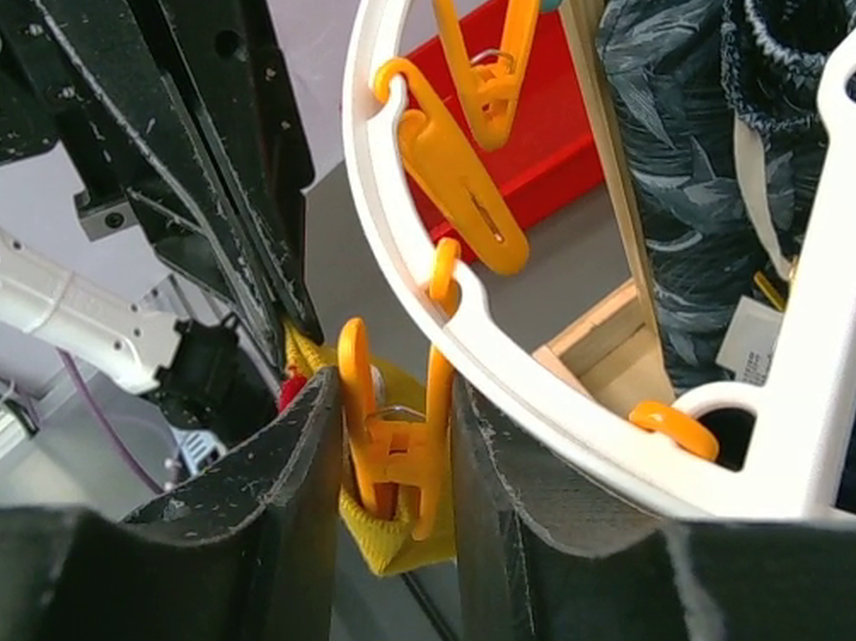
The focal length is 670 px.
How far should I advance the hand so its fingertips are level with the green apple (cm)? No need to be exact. Not in frame
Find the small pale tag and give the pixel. <744, 333>
